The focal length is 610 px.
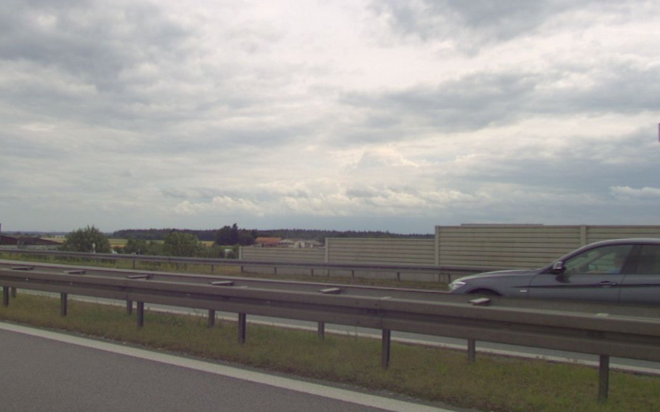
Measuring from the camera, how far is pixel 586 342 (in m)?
5.16

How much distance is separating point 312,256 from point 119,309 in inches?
632

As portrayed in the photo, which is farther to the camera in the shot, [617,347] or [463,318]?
[463,318]

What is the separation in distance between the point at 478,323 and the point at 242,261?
80.5 ft

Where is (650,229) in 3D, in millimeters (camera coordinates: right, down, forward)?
(9796, 748, 20740)

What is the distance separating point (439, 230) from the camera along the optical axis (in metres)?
24.3

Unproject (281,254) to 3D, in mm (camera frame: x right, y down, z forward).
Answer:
(-2255, 2178, 28299)

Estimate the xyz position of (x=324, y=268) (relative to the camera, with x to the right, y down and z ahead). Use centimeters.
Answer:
(-27, 251, 2540)

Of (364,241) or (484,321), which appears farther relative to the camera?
(364,241)

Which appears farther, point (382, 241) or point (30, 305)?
point (382, 241)

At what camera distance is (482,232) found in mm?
23459

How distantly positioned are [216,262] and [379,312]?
77.2ft

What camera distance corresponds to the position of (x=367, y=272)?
24.5m

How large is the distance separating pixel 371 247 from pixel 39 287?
17.5 meters

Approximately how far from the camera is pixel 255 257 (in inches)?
1144

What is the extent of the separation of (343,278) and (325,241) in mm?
1755

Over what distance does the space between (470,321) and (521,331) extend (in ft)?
1.46

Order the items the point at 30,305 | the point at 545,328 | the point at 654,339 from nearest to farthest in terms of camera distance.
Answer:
the point at 654,339 < the point at 545,328 < the point at 30,305

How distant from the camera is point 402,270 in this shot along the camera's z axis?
77.4 ft

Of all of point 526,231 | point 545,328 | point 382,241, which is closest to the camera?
point 545,328

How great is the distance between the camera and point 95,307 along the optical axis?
11.2 meters

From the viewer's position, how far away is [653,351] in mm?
4938

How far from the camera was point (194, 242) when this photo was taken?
53916 mm
